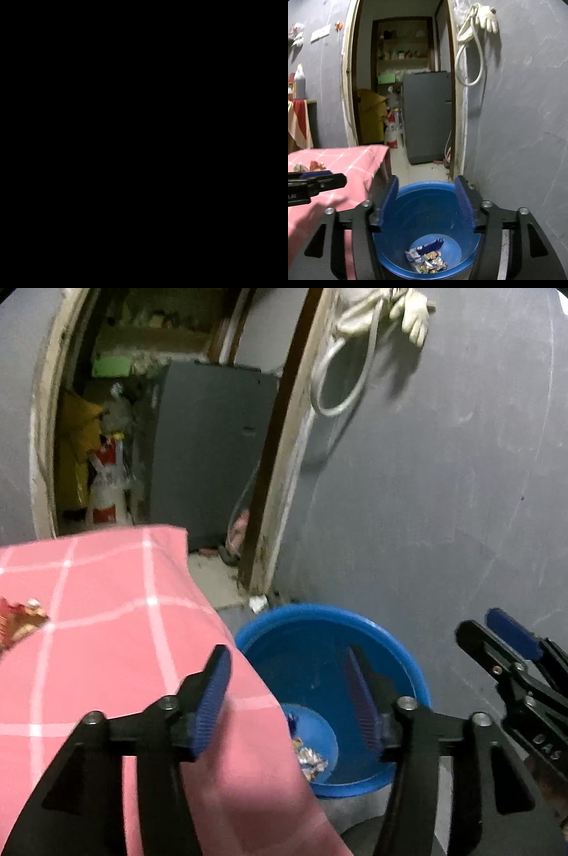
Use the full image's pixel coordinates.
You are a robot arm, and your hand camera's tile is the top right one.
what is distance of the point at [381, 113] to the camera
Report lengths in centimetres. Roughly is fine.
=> 159cm
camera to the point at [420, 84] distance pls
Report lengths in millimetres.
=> 1039mm
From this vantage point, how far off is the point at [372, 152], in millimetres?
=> 392mm
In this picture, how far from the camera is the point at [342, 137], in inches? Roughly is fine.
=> 28in
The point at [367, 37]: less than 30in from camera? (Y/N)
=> N
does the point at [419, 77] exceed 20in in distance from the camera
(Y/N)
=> Y
